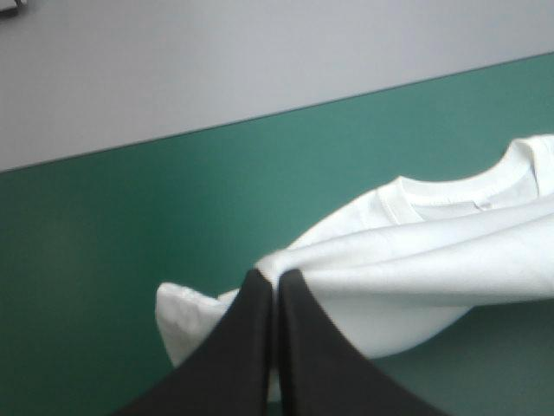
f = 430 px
nearer to lens (the point at (x=367, y=131) / the point at (x=21, y=397)) = The point at (x=21, y=397).
nearer to lens (the point at (x=396, y=27) / the point at (x=147, y=308)) = The point at (x=147, y=308).
distance from camera to the point at (x=61, y=118) = 0.499 m.
camera range to the point at (x=389, y=34) = 0.551 m.
